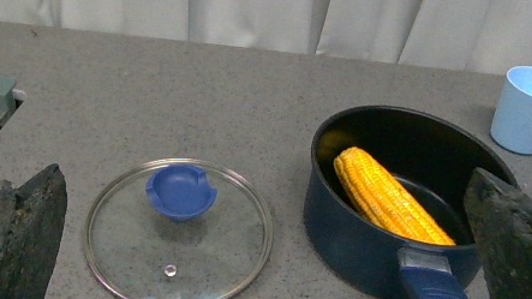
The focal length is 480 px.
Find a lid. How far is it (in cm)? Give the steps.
Location: (172, 264)
Endpoints: (83, 235), (272, 235)
Span in pixels = 272 - 83 = 189 px
Actual span ≈ 16.8 cm
Depth = focal length * actual span / span in pixels = 480 * 16.8 / 189 = 42.7 cm
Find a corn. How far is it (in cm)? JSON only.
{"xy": [375, 190], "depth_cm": 41.4}
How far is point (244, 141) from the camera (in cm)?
55.2
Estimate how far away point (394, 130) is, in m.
0.472
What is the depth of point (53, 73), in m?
0.649
